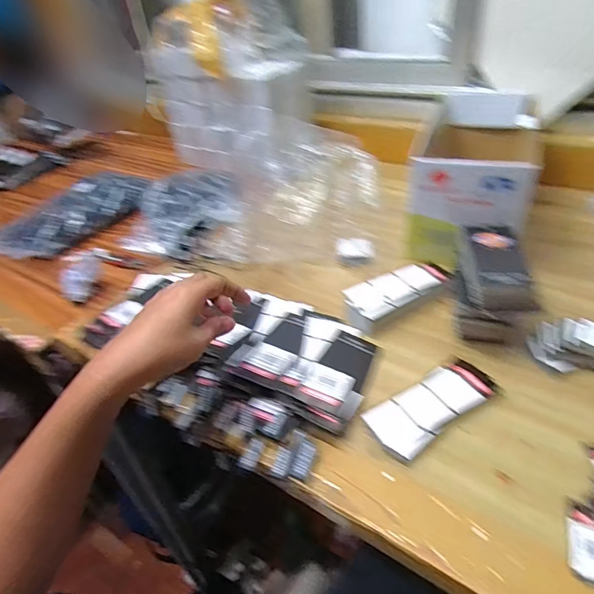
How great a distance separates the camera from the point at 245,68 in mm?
711

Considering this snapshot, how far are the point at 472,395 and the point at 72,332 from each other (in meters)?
0.446

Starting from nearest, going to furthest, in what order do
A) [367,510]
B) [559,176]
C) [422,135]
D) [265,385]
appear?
1. [367,510]
2. [265,385]
3. [422,135]
4. [559,176]

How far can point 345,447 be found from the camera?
1.145ft

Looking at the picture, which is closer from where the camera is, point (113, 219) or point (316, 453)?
point (316, 453)

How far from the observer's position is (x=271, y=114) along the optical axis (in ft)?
2.382

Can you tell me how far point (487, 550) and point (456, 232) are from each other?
0.319m

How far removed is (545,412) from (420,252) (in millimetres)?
230

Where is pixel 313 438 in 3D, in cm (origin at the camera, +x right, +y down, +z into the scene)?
(1.4, 11.6, 35.4)

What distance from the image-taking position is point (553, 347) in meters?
0.400

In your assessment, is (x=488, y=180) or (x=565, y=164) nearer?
(x=488, y=180)

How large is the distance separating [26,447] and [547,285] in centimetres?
51.3

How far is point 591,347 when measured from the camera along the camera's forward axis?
384 mm

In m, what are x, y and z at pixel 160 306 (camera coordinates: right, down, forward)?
(-0.097, 0.007, 0.308)

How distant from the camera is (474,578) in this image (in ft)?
0.911

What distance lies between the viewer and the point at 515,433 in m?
0.347

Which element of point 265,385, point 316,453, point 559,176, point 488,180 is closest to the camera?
point 316,453

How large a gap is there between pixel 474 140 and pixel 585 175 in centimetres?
17.0

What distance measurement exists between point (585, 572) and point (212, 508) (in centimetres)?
74.8

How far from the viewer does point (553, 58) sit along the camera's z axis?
641mm

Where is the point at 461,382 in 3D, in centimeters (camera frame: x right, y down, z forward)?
(14.6, 7.6, 38.5)

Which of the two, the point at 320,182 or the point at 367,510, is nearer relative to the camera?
the point at 367,510

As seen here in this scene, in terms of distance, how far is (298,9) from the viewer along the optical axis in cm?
82.5
